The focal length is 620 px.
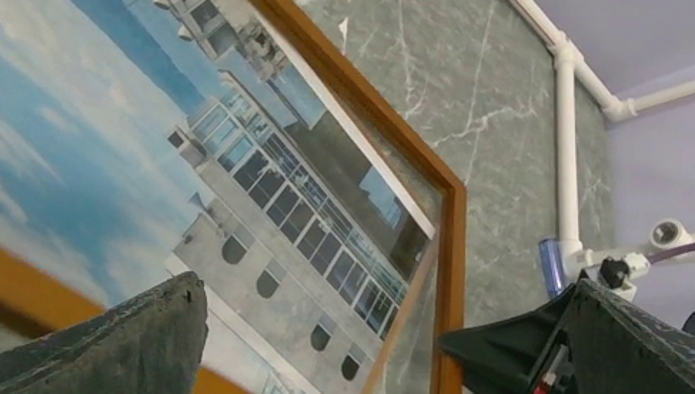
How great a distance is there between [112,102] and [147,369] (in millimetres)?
316

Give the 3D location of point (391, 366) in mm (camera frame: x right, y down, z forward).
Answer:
(38, 142, 511)

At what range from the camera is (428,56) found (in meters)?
0.683

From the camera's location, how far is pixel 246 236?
44.5 cm

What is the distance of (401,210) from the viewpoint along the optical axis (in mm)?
573

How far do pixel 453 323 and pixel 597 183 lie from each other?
1.767 ft

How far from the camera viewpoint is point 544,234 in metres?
0.774

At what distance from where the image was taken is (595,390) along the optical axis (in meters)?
0.121

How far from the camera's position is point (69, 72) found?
1.271 ft

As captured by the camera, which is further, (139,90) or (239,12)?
(239,12)

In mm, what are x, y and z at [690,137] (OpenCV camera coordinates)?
(562, -98, 958)

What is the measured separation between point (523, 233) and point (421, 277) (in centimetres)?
23.9

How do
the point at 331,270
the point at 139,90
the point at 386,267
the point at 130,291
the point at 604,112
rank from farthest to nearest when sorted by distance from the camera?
the point at 604,112 > the point at 386,267 > the point at 331,270 > the point at 139,90 > the point at 130,291

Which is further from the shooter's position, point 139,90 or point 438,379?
point 438,379

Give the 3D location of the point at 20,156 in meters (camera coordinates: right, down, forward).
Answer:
(-0.177, -0.022, 0.355)

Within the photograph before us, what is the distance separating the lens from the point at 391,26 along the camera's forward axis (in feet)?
2.120

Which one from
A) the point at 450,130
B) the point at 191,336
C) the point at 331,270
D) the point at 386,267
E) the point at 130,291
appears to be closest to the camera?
the point at 191,336

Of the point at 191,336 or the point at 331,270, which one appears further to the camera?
the point at 331,270

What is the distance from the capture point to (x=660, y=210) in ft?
3.121

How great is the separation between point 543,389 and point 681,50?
30.66 inches

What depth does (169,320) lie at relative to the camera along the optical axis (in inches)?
5.05

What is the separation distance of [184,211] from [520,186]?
47.2 cm

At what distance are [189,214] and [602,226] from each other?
711 mm
